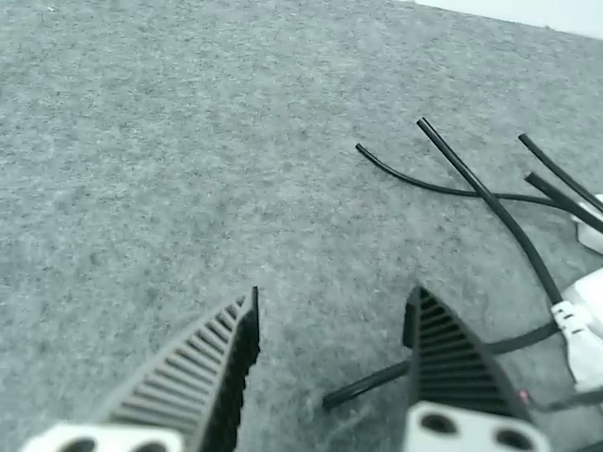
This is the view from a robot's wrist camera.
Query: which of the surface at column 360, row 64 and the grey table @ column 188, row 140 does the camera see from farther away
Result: the surface at column 360, row 64
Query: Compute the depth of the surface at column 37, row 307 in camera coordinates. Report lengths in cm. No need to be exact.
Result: 19 cm
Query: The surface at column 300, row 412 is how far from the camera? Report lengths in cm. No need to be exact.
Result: 18 cm
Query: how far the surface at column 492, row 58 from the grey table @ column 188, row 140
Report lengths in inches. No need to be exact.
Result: 10 in
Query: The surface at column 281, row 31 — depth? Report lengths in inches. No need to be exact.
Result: 14 in
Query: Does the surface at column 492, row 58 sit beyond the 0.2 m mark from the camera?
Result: yes
